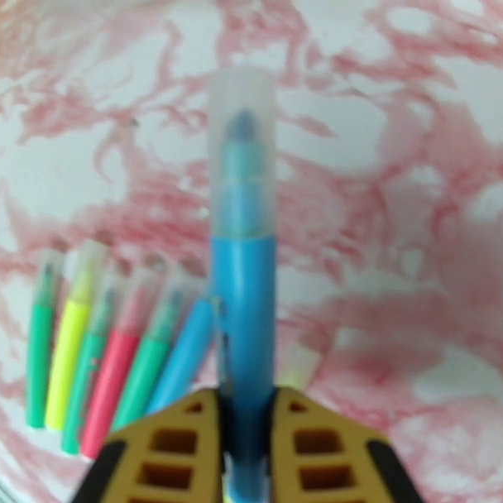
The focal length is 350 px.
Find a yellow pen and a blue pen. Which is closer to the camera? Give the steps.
Yellow pen: at (93, 254), depth ~ 18.0 cm
Blue pen: at (242, 102), depth ~ 7.0 cm
Comparison: 7.0 < 18.0
Answer: blue pen
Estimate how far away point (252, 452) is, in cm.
8.1
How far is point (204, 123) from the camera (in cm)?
17.8
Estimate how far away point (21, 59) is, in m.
0.237
